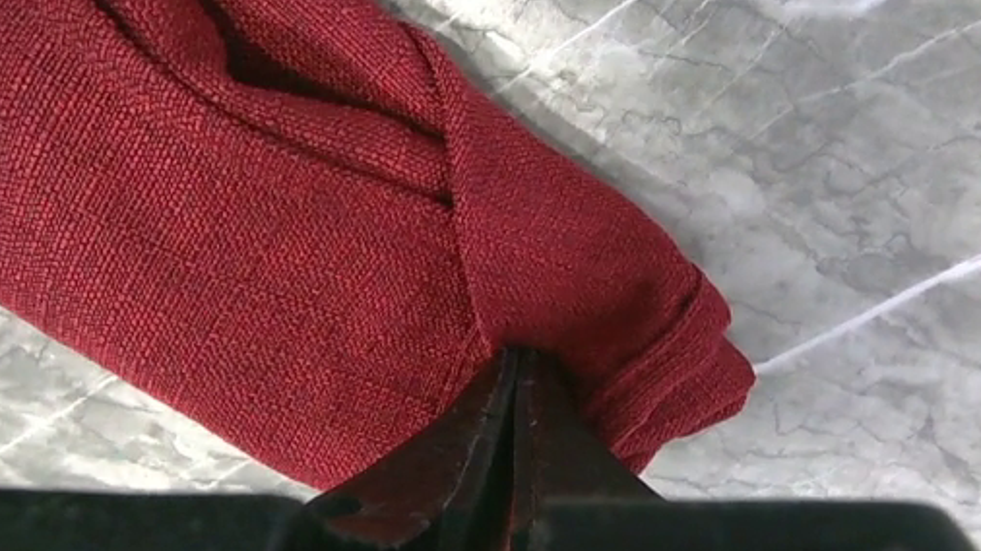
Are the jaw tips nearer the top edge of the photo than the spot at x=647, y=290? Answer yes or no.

No

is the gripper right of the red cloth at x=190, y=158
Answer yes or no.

Yes

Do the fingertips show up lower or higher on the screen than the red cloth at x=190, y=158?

Lower

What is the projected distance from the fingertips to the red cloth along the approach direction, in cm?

0.8 centimeters

